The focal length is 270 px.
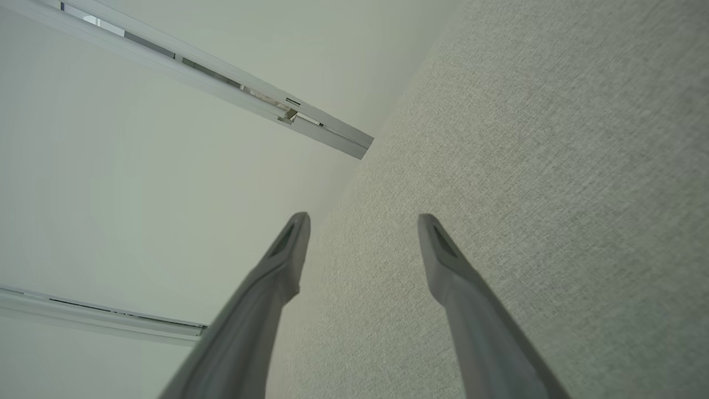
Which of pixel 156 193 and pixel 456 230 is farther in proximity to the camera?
pixel 156 193

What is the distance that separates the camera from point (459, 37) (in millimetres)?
295

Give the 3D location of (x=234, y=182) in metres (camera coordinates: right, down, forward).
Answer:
(-0.340, -0.045, 0.776)

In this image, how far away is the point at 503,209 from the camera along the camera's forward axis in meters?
0.171

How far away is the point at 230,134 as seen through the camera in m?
0.699

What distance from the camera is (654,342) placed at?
9.8cm

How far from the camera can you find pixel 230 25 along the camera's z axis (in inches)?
22.22

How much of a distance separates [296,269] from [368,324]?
0.193 meters

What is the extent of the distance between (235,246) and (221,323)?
3.054 feet

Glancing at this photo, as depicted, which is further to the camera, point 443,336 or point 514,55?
point 514,55

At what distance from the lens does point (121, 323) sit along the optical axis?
3.443 ft

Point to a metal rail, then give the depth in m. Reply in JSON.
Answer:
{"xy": [221, 72], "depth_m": 0.615}

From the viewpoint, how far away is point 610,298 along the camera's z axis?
113 mm

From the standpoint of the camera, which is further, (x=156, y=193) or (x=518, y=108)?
(x=156, y=193)

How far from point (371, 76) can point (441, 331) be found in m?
0.601

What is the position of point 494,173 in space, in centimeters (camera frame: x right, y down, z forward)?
(9.5, -1.7, 18.7)

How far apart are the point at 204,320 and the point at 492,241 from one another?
125.9 centimetres

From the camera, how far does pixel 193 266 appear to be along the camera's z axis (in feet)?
3.088
